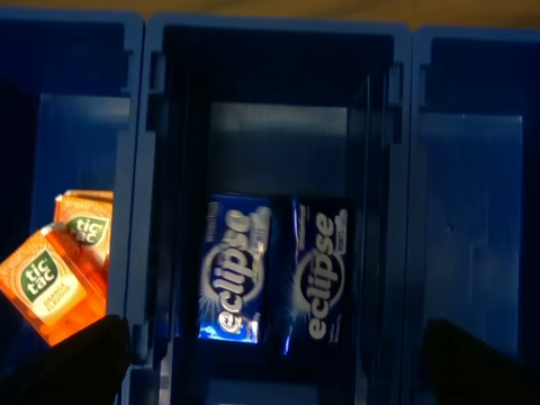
1. The blue packet @ (235, 242): how wide in meters?
About 0.032 m, judging by the image.
2. how long is the blue packet @ (235, 242)
Give it in meters.
around 0.073 m
3. Find the distance between the blue packet @ (235, 242) and the camera. Give it in meters.
That's 0.188 m.
4. How far is the blue three-compartment tray from where the picture was taken in meters?
It's roughly 0.215 m from the lens.
